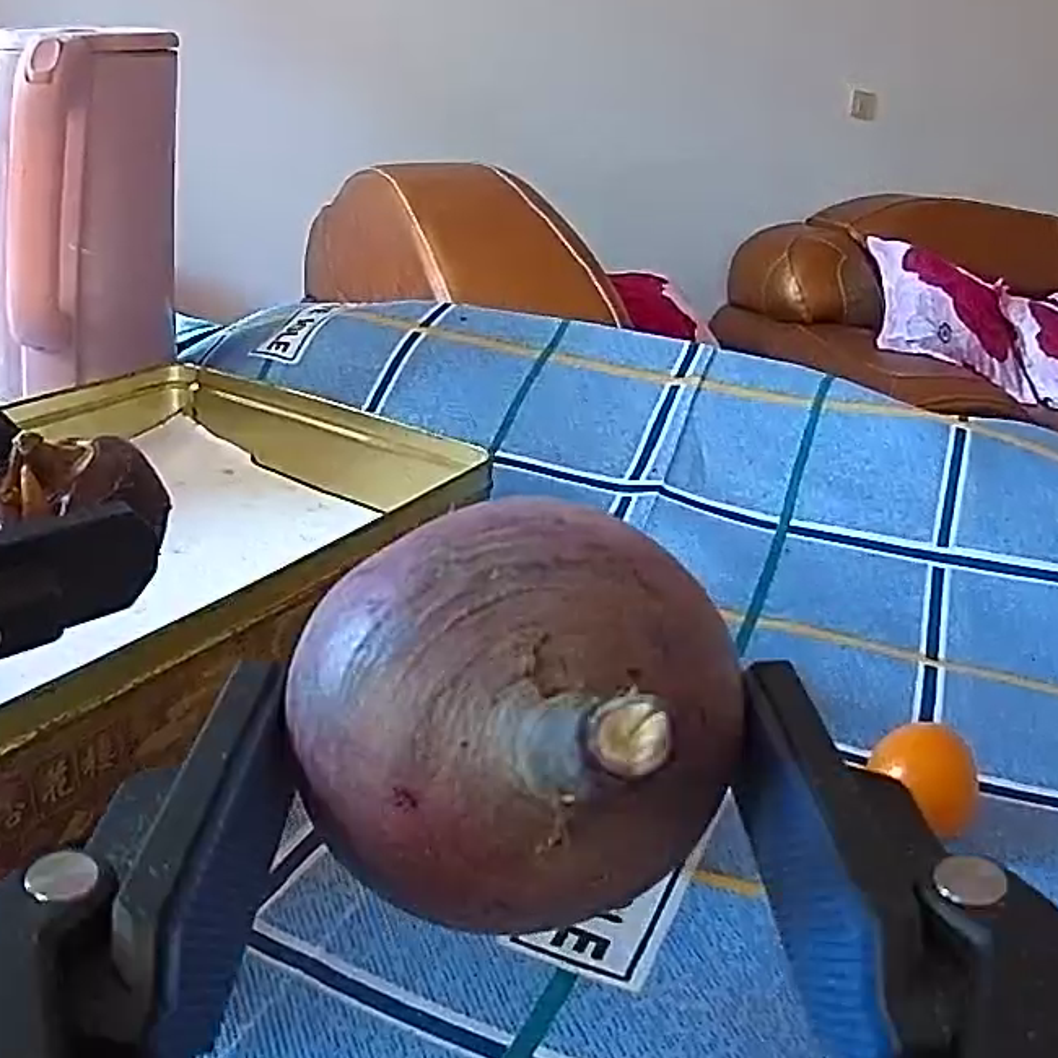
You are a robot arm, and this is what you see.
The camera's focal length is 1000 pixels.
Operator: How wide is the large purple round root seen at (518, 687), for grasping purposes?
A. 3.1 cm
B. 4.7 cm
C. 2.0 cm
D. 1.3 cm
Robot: B
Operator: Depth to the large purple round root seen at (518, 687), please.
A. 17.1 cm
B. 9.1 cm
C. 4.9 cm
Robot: B
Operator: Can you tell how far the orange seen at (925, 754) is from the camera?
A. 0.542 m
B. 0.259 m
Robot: B
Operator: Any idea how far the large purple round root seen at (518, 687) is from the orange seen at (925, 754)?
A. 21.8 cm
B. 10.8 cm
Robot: A
